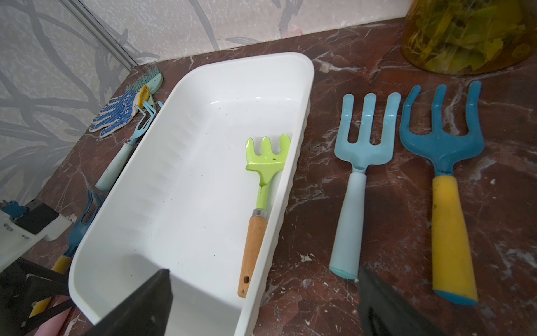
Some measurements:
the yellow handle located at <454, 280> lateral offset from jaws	0.151 metres to the right
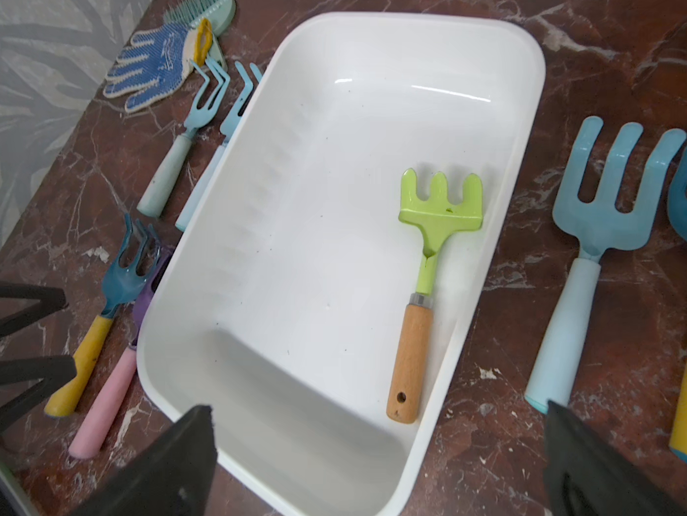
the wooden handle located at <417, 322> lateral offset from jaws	0.031 metres to the right
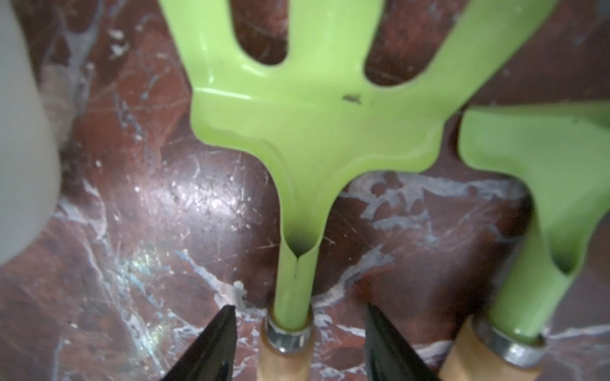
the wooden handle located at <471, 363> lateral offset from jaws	0.068 metres to the right
